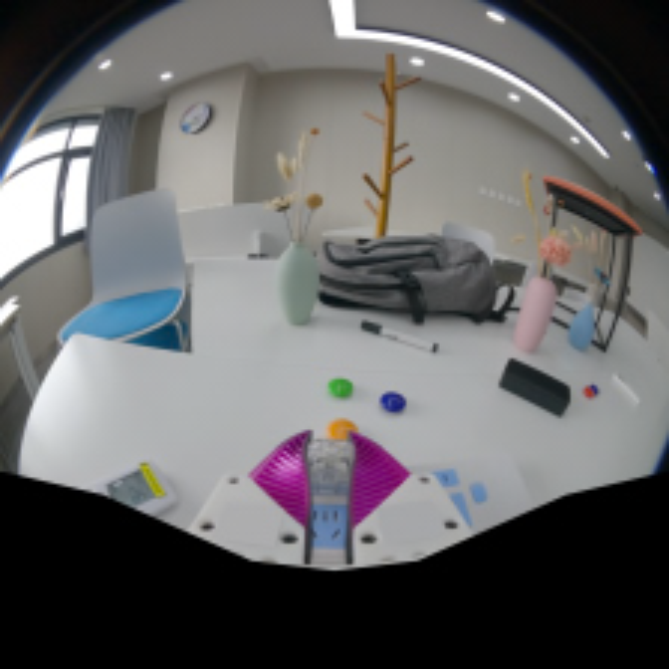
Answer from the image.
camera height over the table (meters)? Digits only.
0.213
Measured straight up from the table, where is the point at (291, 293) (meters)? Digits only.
0.064
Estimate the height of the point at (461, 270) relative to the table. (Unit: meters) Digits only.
0.115
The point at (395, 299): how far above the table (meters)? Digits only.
0.046
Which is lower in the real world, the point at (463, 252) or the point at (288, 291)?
point at (288, 291)
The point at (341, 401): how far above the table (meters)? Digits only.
0.000
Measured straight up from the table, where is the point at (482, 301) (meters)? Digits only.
0.054
